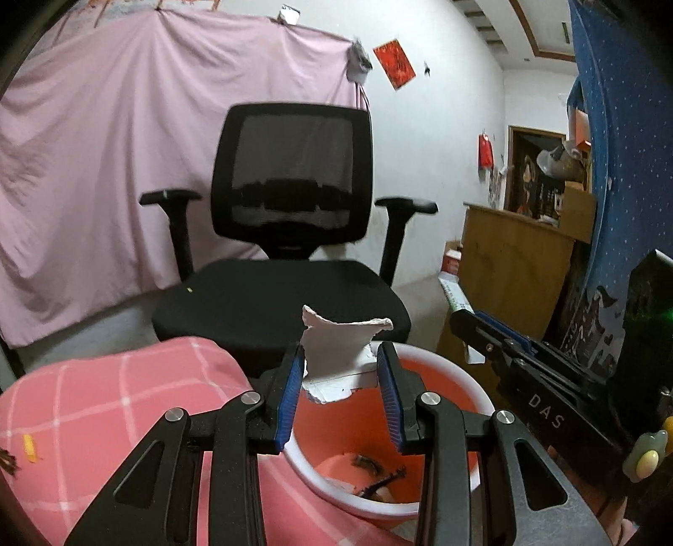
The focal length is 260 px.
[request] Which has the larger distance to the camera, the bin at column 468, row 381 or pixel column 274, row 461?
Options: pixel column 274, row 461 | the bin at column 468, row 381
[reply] the bin at column 468, row 381
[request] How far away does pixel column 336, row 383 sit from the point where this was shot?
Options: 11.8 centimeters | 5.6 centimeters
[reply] 11.8 centimeters
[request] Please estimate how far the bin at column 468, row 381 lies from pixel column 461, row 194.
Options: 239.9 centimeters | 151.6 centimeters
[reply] 239.9 centimeters
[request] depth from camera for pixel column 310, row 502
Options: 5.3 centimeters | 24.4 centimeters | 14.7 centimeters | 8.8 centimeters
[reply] 14.7 centimeters
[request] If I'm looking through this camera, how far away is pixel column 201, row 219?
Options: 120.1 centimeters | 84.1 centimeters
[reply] 84.1 centimeters
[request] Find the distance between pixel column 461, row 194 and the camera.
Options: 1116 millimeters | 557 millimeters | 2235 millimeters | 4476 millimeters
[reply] 2235 millimeters
